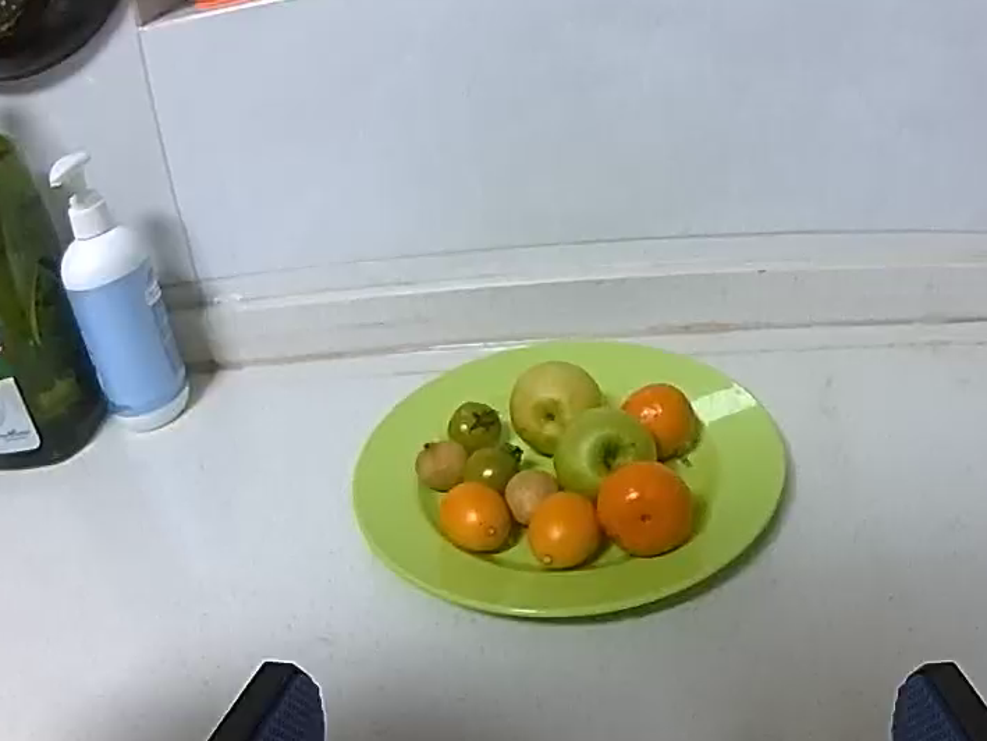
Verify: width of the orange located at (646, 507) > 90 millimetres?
no
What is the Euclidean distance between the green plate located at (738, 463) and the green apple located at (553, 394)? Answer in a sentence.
It comes to 101 millimetres.
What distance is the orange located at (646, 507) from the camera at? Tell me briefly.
Close to 370 millimetres.
